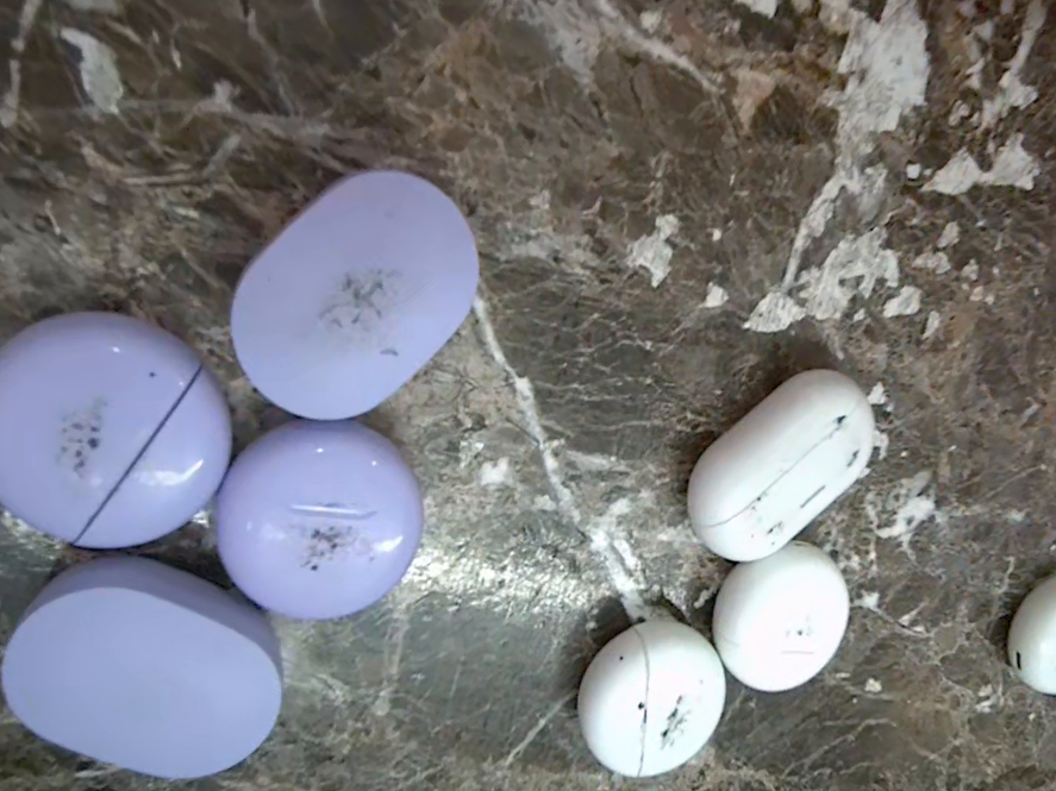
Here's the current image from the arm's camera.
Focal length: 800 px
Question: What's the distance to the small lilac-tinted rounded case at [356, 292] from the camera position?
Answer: It's about 17.7 cm away.

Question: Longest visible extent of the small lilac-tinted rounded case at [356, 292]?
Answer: Best guess, 5.8 cm.

